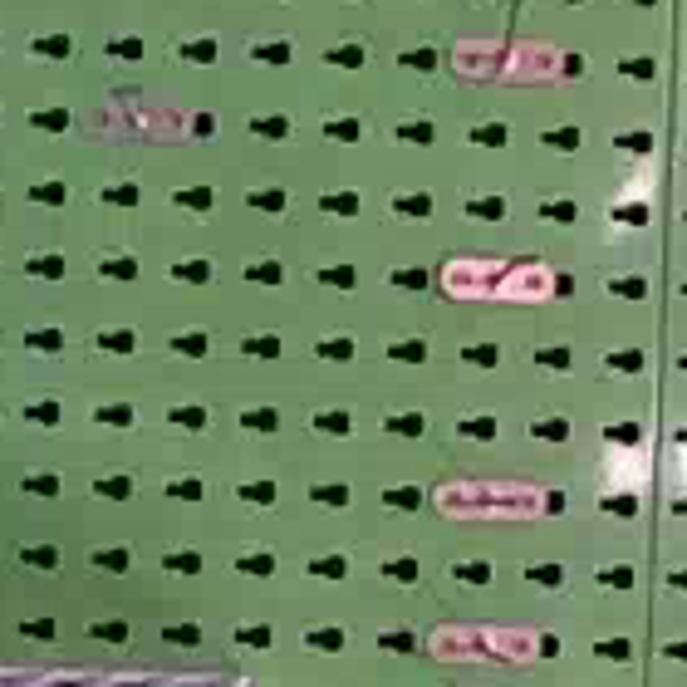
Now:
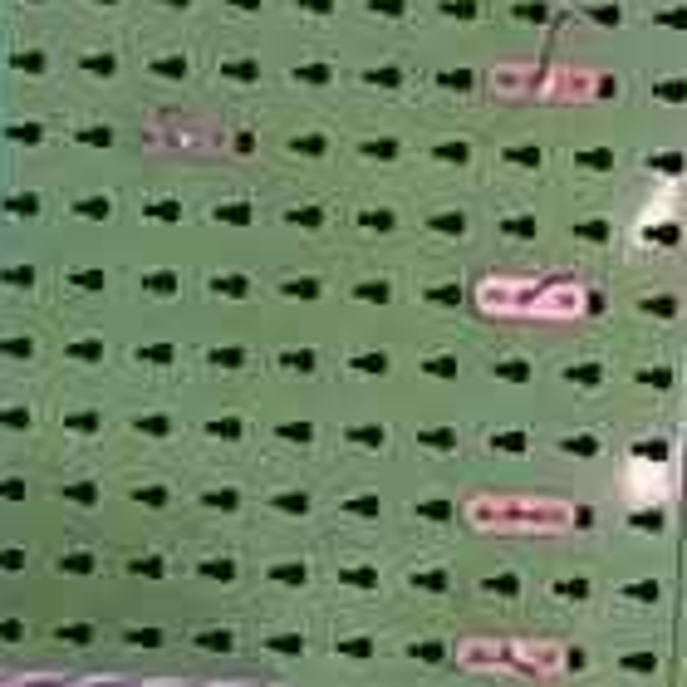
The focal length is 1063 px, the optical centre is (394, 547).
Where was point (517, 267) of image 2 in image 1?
[483, 249]
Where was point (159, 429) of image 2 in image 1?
[121, 419]
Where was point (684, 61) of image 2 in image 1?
[651, 38]
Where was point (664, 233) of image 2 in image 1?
[633, 213]
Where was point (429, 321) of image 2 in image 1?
[395, 305]
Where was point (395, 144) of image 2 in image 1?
[356, 125]
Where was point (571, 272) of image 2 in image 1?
[538, 253]
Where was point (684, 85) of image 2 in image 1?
[651, 62]
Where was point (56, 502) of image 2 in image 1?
[17, 496]
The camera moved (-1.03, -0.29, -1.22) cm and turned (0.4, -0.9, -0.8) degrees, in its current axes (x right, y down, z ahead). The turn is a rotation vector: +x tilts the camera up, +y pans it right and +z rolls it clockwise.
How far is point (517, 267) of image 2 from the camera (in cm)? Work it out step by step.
Match in image 1: (483, 249)
Lens distortion: small
Corrected for the turn = (483, 249) rotated by (-0.4, 0.9, 0.8) degrees = (504, 258)
Parallax in x = 504 - 517 = -13 px
Pixels from centre = 504 - 394 = 110 px
Depth = (focal length × move right - pixels from centre × move ahead) / parallax = (1063 × (-1.03) - 110 × (-1.22)) / (-13) = (-1094.89 - (-134.2)) / (-13) = -960.69 / (-13) = 73.9 cm
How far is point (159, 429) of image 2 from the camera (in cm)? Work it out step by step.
Match in image 1: (121, 419)
Lens distortion: small
Corrected for the turn = (121, 419) rotated by (-0.4, 0.9, 0.8) degrees = (141, 423)
Parallax in x = 141 - 159 = -18 px
Pixels from centre = 141 - 394 = -253 px
Depth = (focal length × move right - pixels from centre × move ahead) / parallax = (1063 × (-1.03) - (-253) × (-1.22)) / (-18) = (-1094.89 - 308.66) / (-18) = -1403.55 / (-18) = 78.0 cm
